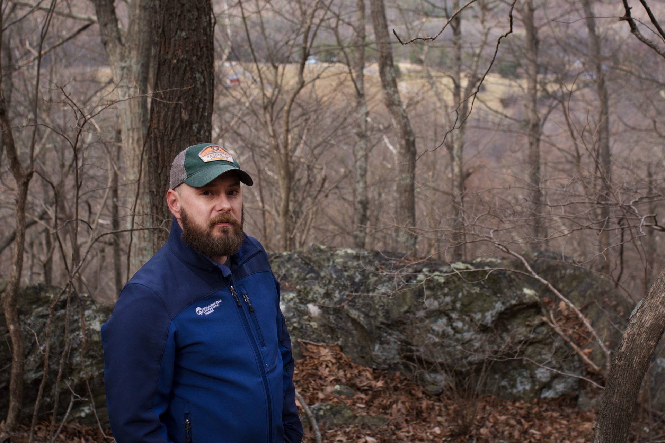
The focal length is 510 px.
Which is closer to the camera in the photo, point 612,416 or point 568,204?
point 612,416

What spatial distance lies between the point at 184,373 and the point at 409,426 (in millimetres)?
3386

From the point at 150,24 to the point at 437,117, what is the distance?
19.6 m

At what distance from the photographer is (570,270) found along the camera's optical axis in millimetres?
7055

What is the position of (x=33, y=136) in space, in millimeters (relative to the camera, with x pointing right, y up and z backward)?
(-1907, 544, -3275)

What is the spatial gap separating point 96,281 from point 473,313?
32.3ft

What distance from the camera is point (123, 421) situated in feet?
6.33

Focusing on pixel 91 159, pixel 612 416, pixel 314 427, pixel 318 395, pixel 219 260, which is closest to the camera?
pixel 219 260

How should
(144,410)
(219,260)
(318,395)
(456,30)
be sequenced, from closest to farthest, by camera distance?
(144,410)
(219,260)
(318,395)
(456,30)

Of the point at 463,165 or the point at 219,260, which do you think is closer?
the point at 219,260

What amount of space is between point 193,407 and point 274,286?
2.34 ft

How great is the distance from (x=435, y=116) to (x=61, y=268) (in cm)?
1229

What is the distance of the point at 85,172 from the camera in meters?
4.50

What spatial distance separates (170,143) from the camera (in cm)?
401

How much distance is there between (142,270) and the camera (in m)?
2.13

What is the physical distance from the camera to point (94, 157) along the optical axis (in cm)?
1261

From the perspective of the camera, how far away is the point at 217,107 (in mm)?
10648

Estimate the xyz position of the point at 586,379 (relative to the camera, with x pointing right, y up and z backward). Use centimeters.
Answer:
(208, -129, -420)

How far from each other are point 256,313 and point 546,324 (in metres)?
4.42

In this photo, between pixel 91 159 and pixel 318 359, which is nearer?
pixel 318 359

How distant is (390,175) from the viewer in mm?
21469

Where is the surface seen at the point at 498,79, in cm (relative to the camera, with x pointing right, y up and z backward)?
(632, 541, -1958)

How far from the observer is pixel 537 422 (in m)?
5.21
